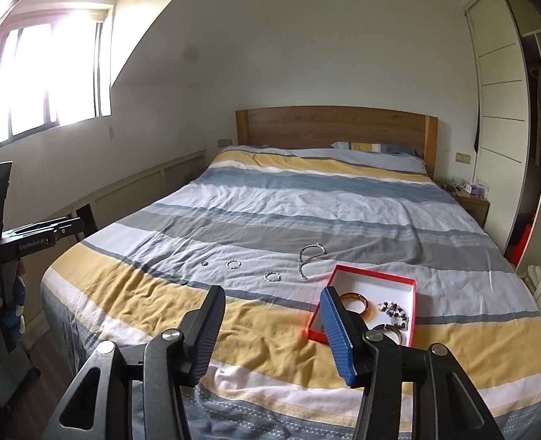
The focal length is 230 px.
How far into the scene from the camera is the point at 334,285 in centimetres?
52.6

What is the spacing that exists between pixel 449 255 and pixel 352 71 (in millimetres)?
1751

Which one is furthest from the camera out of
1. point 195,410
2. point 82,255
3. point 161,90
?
point 161,90

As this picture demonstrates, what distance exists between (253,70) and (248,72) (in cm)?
5.5

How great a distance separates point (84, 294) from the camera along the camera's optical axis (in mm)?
481

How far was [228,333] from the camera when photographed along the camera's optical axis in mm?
405

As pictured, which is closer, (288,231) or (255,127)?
(288,231)

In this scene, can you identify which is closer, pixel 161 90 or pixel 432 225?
pixel 432 225

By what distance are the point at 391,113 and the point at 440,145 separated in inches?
22.25

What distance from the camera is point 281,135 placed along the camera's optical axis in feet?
6.635

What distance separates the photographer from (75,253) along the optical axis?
670 millimetres

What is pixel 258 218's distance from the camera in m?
0.898

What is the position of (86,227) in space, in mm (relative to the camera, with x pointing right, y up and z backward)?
(-1270, -30, -1213)

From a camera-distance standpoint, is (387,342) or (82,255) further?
(82,255)

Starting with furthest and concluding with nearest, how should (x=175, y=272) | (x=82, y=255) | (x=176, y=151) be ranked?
(x=176, y=151), (x=82, y=255), (x=175, y=272)

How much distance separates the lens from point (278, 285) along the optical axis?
0.545 metres

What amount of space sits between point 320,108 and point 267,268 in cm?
169.1

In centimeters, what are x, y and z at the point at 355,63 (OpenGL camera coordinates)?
(72.9, 137.4, -155.9)

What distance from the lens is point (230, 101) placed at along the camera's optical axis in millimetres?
2090

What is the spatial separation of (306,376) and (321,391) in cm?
4.1

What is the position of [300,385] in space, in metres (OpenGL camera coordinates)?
(0.050, -0.274, -0.308)

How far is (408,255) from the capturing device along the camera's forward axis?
1.936ft

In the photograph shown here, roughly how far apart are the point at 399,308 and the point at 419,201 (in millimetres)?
775
